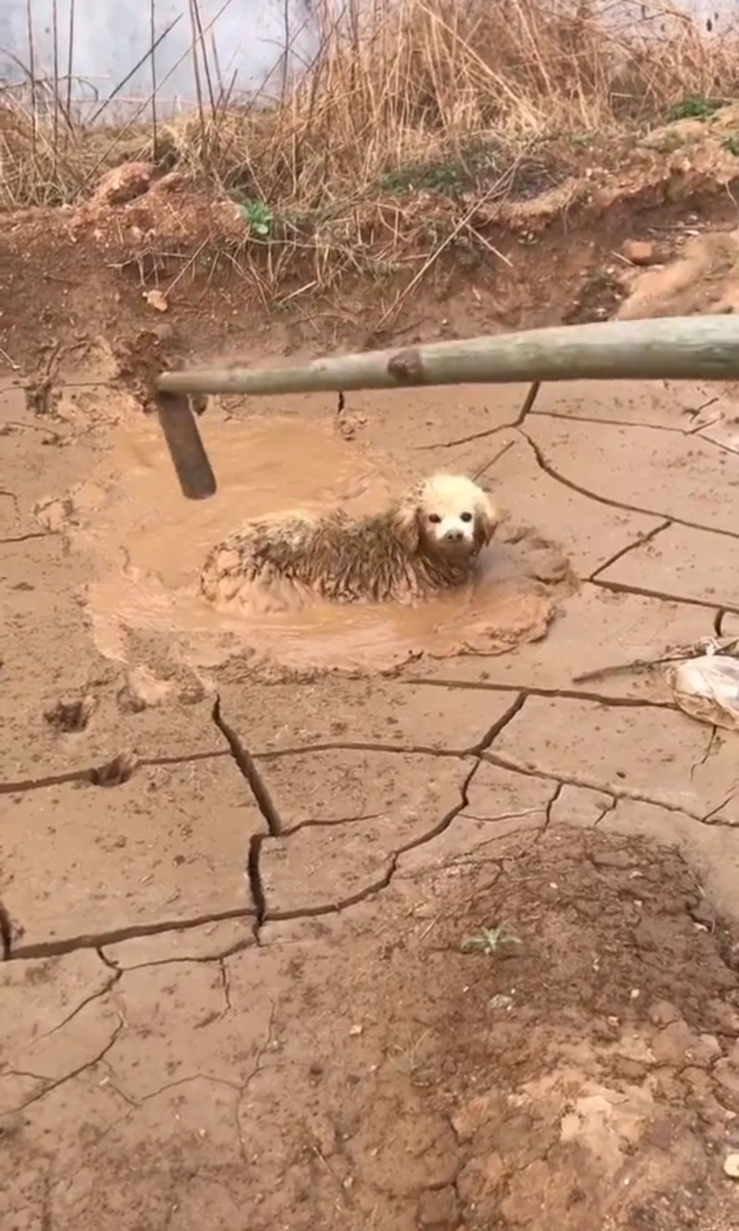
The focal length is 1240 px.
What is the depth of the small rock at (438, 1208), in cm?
230.7
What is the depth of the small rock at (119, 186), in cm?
633.6
